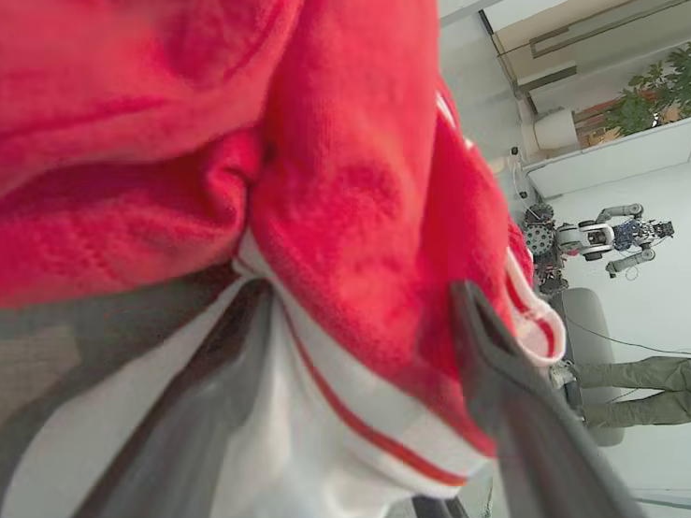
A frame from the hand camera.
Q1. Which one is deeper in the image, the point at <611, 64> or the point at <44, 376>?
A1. The point at <611, 64>.

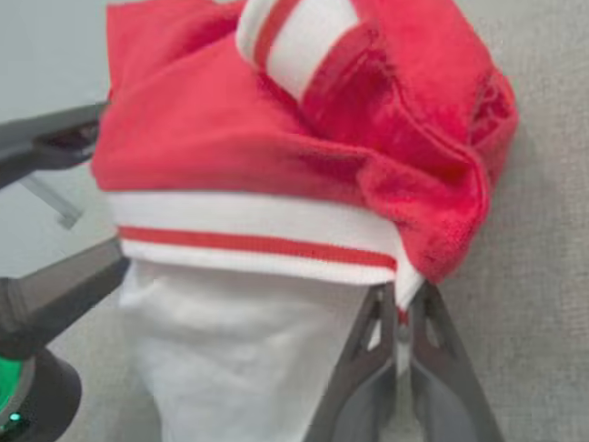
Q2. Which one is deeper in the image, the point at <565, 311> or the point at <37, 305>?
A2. The point at <37, 305>.

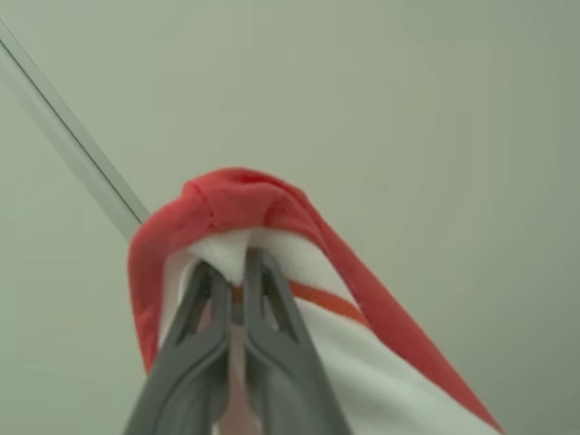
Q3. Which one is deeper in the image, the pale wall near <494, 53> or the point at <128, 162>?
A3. The point at <128, 162>.

